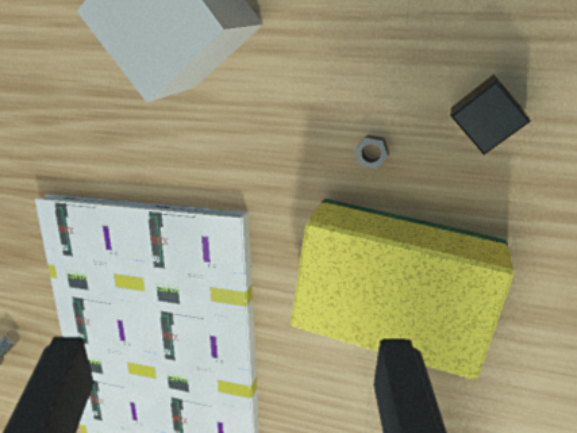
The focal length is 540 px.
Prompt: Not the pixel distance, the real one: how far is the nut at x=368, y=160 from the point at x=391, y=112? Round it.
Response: 1 inch

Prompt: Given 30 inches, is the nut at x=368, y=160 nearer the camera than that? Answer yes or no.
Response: Yes

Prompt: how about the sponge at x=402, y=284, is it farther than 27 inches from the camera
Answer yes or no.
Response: No

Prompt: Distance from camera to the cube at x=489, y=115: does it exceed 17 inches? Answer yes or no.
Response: No

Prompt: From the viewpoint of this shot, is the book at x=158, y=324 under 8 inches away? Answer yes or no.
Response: No

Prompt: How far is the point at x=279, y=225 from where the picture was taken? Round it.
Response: 13 inches

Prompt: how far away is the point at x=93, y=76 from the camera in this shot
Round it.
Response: 13 inches

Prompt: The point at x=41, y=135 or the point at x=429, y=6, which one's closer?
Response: The point at x=429, y=6

